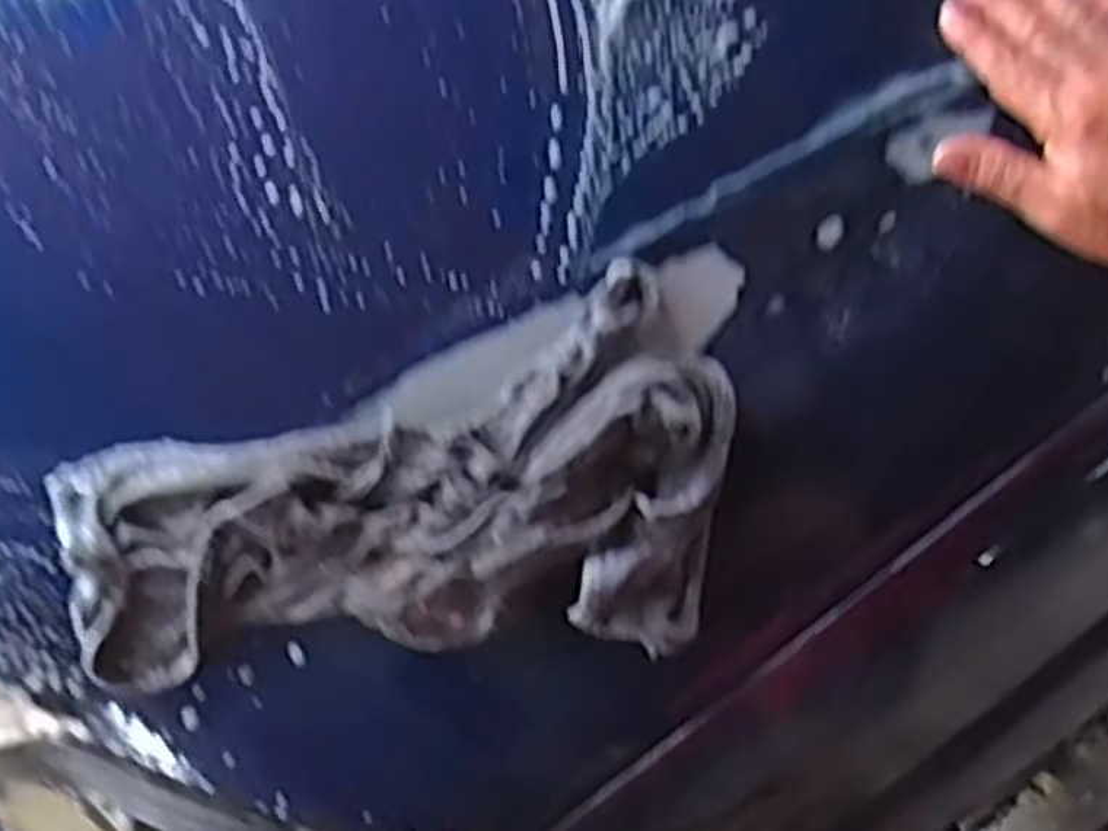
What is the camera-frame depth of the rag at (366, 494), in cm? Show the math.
Opposite edges: (53, 529), (735, 428)
True span across the view ≈ 35.1 cm
Apparent span = √((735 − 53)² + (529 − 428)²) = 689 px
Focal length ≈ 1130 px
Distance = focal length × true span / apparent span = 1130 × 35.1 / 689 = 57.6 cm
